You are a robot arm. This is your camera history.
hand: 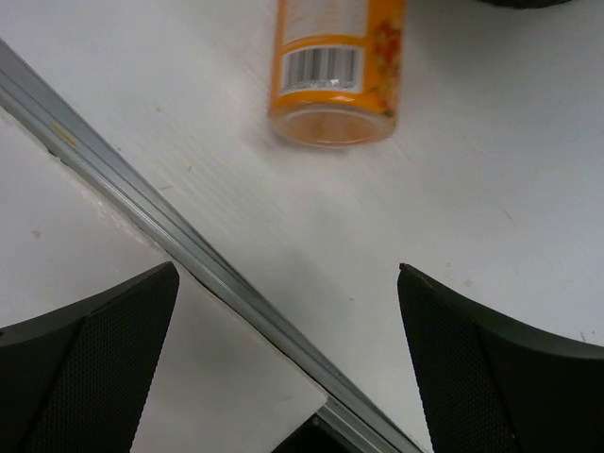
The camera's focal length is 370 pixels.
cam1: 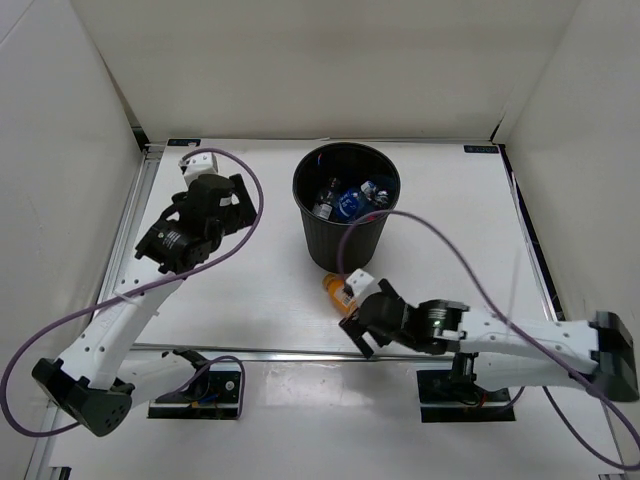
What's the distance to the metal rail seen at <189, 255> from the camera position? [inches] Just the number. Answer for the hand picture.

9.1

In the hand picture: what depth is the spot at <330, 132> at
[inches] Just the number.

7.0

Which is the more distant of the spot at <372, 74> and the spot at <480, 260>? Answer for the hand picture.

spot at <480, 260>

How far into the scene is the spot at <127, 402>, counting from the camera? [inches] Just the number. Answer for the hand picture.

4.3

